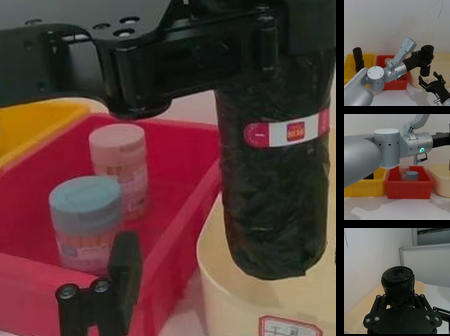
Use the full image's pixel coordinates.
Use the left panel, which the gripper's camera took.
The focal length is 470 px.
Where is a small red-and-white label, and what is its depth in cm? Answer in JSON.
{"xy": [290, 131], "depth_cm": 16.8}
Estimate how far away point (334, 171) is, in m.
0.45
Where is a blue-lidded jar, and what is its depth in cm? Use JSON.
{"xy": [85, 219], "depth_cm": 30.7}
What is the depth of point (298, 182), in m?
0.18
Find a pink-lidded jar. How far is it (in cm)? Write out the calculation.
Position in the image: (121, 167)
Edges: (114, 124), (128, 219)
Apparent size = sqrt((128 - 114)^2 + (219 - 124)^2) = 96 px
True size: about 8.7 cm
Distance from the camera = focal length * true size / apparent size = 470 * 8.7 / 96 = 42.6 cm
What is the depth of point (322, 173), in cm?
18.4
